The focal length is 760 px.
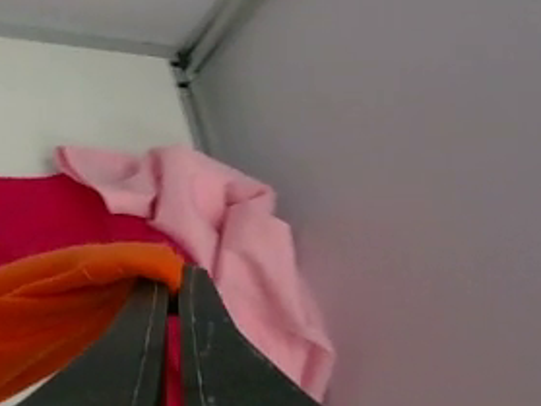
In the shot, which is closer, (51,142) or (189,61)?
(51,142)

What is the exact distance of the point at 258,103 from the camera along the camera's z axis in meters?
0.802

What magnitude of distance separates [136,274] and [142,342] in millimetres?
42

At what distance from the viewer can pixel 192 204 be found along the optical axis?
24.44 inches

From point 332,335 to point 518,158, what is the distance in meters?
0.242

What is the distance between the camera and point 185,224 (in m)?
0.611

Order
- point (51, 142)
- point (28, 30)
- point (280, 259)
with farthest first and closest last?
point (28, 30) → point (51, 142) → point (280, 259)

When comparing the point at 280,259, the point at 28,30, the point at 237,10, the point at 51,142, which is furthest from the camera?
the point at 237,10

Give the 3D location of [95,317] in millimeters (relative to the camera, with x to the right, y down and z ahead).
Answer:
(-36, 24, 155)

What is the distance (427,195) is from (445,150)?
0.039m

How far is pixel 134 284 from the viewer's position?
0.132 meters

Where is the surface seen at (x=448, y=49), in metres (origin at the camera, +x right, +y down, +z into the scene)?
(0.139, -0.122, 0.619)

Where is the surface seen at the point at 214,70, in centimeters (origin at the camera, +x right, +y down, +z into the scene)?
(-6.6, -15.1, 86.5)

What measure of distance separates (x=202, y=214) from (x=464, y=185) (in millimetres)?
207

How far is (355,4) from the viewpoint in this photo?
698mm

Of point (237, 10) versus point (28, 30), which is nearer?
point (28, 30)

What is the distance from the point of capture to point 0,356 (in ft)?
0.521

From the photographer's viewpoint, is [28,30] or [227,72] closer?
[28,30]

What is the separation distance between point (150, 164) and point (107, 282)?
508 mm

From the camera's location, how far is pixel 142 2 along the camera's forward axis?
78.5cm

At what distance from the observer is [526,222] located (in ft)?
1.853

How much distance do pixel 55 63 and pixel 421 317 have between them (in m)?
0.421

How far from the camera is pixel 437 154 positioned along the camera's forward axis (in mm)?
626
